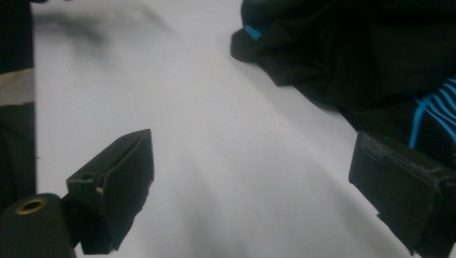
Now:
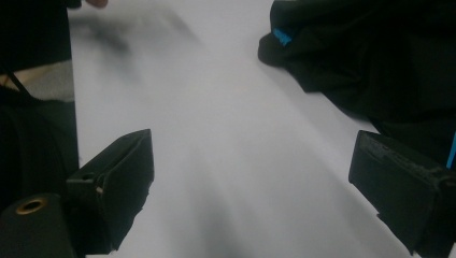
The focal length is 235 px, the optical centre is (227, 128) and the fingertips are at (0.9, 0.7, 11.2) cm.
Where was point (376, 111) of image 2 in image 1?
[344, 100]
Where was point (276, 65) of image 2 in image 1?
[249, 60]
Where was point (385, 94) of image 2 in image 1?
[351, 83]
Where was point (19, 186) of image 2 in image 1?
out of view
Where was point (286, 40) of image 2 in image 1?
[257, 35]
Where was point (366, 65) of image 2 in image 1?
[332, 56]
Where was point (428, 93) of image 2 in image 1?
[389, 79]
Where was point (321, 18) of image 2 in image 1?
[288, 11]
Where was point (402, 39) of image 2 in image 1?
[364, 28]
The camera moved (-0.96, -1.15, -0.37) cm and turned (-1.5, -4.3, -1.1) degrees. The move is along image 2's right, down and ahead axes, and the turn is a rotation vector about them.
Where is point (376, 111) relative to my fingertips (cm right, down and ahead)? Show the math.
Match in image 1: (344, 100)
Lens distortion: small
Corrected for the turn = (344, 100) rotated by (1.5, 4.3, 1.1) degrees = (368, 95)
Shift in y = 95 − 111 = -16 px
Pixels from centre = 95 − 128 = -33 px
Depth = (focal length × move down − pixels from centre × move ahead) ÷ shift = (235 × (-1.15) − (-33) × (-0.37)) ÷ (-16) = (-270.25 − 12.21) ÷ (-16) = -282.46 ÷ (-16) = 17.7 cm
Right of the camera = (x − centre x) × depth ÷ focal length = (376 − 227) × 17.7 ÷ 235 = 11.2 cm
Down from the camera = (y − centre y) × depth ÷ focal length = (111 − 128) × 17.7 ÷ 235 = -1.3 cm
Offset = (right, down, depth) − fingertips = (11.2, -1.3, 17.7) − (0.9, 0.7, 11.2) = (10.3, -2.0, 6.5) cm
Between the fingers? no
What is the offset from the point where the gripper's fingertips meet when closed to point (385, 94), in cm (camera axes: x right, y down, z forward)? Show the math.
Match in image 1: (351, 83)
Lens distortion: small
Corrected for the turn = (351, 83) rotated by (1.5, 4.3, 1.1) degrees = (376, 77)
Shift in y = 77 − 94 = -17 px
Pixels from centre = 77 − 128 = -51 px
Depth = (focal length × move down − pixels from centre × move ahead) ÷ shift = (235 × (-1.15) − (-51) × (-0.37)) ÷ (-17) = (-270.25 − 18.87) ÷ (-17) = -289.12 ÷ (-17) = 17.0 cm
Right of the camera ≈ 11.6 cm
Down from the camera ≈ -2.5 cm
Offset = (right, down, depth) − fingertips = (11.6, -2.5, 17.0) − (0.9, 0.7, 11.2) = (10.7, -3.2, 5.8) cm
Between the fingers? no
